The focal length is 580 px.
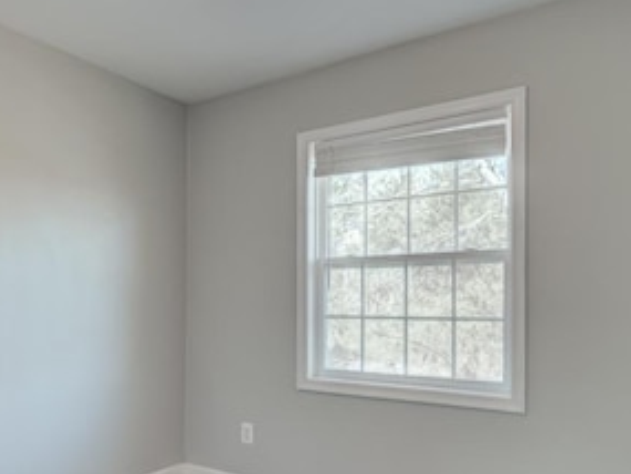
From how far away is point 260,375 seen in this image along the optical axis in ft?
11.3

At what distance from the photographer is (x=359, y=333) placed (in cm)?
325

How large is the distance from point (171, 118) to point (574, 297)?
2.56 m

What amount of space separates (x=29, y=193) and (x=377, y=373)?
2.06m

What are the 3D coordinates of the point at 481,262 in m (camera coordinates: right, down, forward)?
(0.77, 0.15, 2.96)

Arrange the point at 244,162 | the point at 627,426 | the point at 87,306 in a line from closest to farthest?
the point at 627,426, the point at 87,306, the point at 244,162

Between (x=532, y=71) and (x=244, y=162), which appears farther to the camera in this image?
(x=244, y=162)

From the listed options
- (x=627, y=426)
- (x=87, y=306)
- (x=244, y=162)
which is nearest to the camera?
(x=627, y=426)

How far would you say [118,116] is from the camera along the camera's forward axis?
11.2 feet

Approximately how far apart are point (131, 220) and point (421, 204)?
168 cm

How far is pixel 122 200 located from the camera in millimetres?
3386

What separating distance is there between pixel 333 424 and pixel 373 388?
32cm

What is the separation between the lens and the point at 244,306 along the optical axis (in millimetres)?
3554

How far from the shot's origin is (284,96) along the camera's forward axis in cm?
357

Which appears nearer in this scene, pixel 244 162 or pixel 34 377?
pixel 34 377

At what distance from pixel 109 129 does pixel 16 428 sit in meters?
1.75

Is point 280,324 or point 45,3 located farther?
point 280,324

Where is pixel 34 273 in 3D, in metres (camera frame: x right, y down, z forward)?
(-1.46, 0.19, 2.80)

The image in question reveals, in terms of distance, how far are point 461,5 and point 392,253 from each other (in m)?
1.19

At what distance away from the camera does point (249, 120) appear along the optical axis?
3.68m

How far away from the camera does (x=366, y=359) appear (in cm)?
322

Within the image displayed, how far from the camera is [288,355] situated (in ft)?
11.1

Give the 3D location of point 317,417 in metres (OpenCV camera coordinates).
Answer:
(0.00, 1.04, 3.23)
